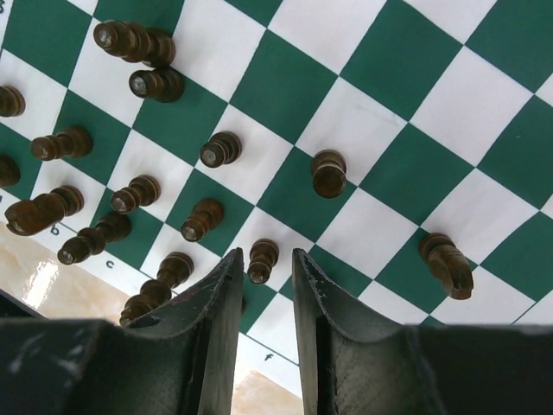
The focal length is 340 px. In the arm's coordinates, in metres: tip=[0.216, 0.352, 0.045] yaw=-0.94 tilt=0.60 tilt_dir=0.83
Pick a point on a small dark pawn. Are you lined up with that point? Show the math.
Small dark pawn: pixel (143, 192)
Spot straight below the gripper: (277, 232)
Gap right in the image ≈ -0.066 m
Gap up in the image ≈ 0.022 m
Image right, in the arm's axes = (cos(yaw), sin(yaw)) = (cos(-0.94), sin(-0.94)) = (0.590, -0.808)
Image up, in the arm's axes = (-sin(yaw), cos(yaw)) = (0.808, 0.590)
Move = gap right · image right + gap up · image up = -0.066 · (0.590, -0.808) + 0.022 · (0.808, 0.590) = (-0.021, 0.066) m
New position = tip + move = (0.216, 0.352) + (-0.021, 0.066) = (0.195, 0.418) m
Distance to move = √((-0.021)² + 0.066²) = 0.069 m
Lined up (within 0.02 m)? 0.069 ≥ 0.02, so no
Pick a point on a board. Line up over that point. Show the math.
Board: pixel (430, 92)
Spot straight below the gripper: (277, 232)
Gap right in the image ≈ 0.067 m
Gap up in the image ≈ 0.070 m
Image right, in the arm's axes = (cos(yaw), sin(yaw)) = (cos(-0.94), sin(-0.94)) = (0.590, -0.808)
Image up, in the arm's axes = (-sin(yaw), cos(yaw)) = (0.808, 0.590)
Move = gap right · image right + gap up · image up = 0.067 · (0.590, -0.808) + 0.070 · (0.808, 0.590) = (0.096, -0.013) m
New position = tip + move = (0.216, 0.352) + (0.096, -0.013) = (0.312, 0.339) m
Distance to move = √(0.096² + (-0.013)²) = 0.097 m
Lined up before moving (within 0.02 m)? 0.097 ≥ 0.02, so no
